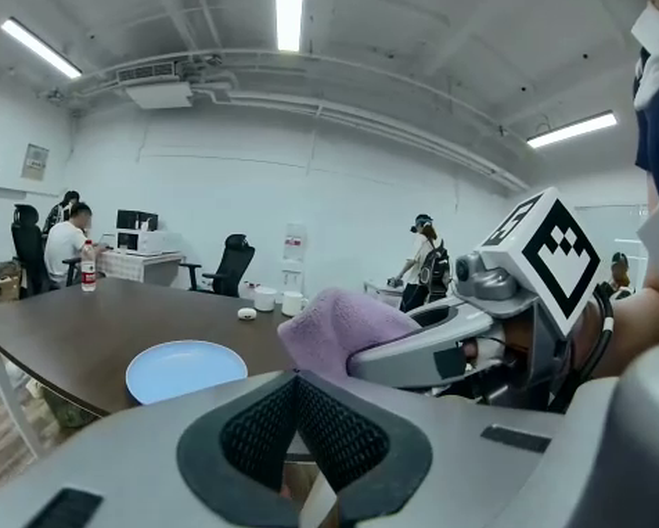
The plate near column 184, row 370 and the spot at pixel column 371, row 348 sit about 0.46 m from each other.
The spot at pixel column 219, row 183 is at a depth of 2.82 m.
Seen from the camera, the cloth near column 348, row 326 lies at a depth of 0.15 m.
In this image, the depth of the plate near column 184, row 370 is roughly 0.37 m.
The additional distance from the camera to the spot at pixel column 164, row 171, beyond the spot at pixel column 345, row 416, is 2.52 m.
The estimated depth of the spot at pixel column 371, row 348 from the camera is 0.15 m.
